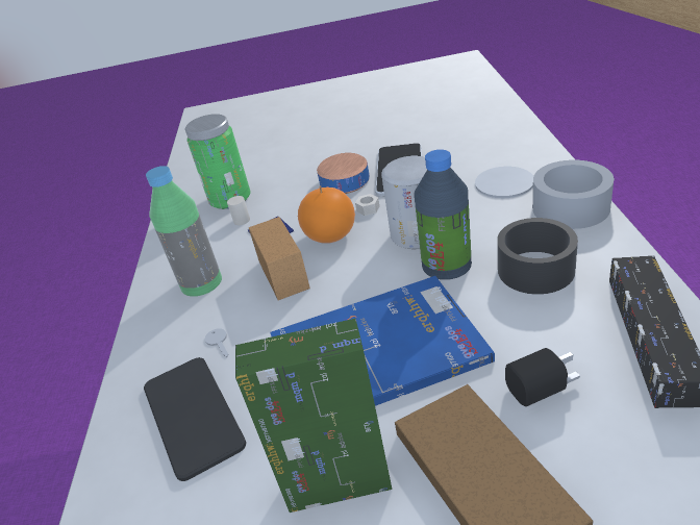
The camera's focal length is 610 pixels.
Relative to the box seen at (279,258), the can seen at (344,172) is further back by 21.2 cm.
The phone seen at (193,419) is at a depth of 65.5 cm.
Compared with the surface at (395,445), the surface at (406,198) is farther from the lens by 19.6 cm.
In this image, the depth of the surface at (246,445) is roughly 62.7 cm.
